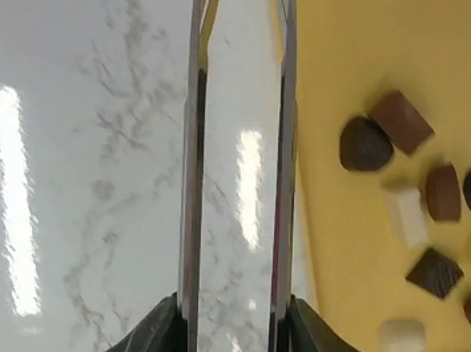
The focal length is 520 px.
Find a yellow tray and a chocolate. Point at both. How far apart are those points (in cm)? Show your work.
Yellow tray: at (455, 12), depth: about 29.3 cm
Chocolate: at (407, 129), depth: about 29.5 cm
Difference in the image plane: about 7.2 cm
Depth difference = 29.5 - 29.3 = 0.2 cm
Total distance = sqrt(difference in the image plane^2 + depth difference^2) = sqrt(7.2^2 + 0.2^2) = 7.2 cm
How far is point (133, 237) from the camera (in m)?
0.321
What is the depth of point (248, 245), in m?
0.330
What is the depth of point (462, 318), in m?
0.358
